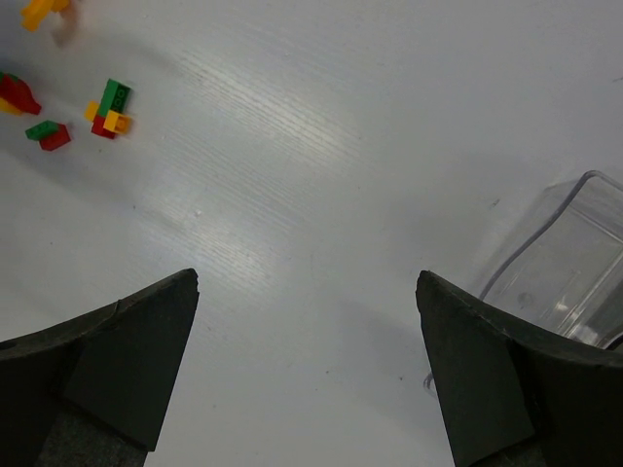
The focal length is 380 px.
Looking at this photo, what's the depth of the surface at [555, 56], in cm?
26.5 cm.

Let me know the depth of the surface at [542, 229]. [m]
0.273 m.

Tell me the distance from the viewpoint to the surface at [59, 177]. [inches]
13.5 in.

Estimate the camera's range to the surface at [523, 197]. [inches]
10.8 in.

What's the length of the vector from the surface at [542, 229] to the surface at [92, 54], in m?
0.394 m.

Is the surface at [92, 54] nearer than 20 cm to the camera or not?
No.

